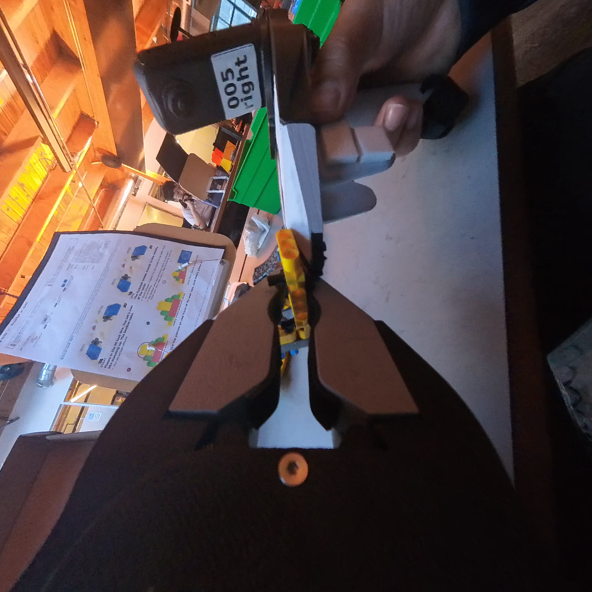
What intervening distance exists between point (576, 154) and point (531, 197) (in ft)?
0.07

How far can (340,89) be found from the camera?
0.12m

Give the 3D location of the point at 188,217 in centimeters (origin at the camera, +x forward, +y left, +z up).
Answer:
(230.7, 99.8, 72.9)

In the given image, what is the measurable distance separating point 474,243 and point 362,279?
0.09 metres

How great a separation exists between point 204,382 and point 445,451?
0.06m

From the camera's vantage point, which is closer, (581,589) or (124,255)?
(581,589)

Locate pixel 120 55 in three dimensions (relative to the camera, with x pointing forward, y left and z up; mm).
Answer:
(3936, 2787, 3809)

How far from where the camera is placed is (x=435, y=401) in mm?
67

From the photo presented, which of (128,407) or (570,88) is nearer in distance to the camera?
(128,407)

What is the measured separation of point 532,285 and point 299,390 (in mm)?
196

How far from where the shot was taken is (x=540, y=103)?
0.457ft

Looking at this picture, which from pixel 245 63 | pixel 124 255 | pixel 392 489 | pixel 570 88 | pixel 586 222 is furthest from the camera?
pixel 124 255

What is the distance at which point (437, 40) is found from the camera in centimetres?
14.4

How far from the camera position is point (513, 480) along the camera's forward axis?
0.10 metres

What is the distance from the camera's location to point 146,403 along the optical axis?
2.59 inches

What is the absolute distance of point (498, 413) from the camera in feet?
0.35

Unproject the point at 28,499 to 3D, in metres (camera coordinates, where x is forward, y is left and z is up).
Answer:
(0.410, 0.441, -0.337)

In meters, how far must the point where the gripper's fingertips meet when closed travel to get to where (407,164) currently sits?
0.14

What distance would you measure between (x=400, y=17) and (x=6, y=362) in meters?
6.20

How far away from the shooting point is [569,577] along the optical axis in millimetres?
79

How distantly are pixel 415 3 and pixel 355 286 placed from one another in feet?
0.56

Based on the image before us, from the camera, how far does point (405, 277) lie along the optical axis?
0.17 metres

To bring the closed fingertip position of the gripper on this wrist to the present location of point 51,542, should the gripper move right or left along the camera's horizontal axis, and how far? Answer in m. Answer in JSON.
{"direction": "left", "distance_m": 0.043}

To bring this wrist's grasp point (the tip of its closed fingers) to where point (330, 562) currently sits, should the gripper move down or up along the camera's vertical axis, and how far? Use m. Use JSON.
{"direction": "down", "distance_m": 0.057}

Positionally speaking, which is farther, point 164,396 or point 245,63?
point 245,63

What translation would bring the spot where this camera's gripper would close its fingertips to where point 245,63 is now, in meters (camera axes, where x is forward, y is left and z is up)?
(0.014, 0.034, 0.140)

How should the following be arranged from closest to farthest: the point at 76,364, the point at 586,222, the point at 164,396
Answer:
the point at 164,396
the point at 586,222
the point at 76,364
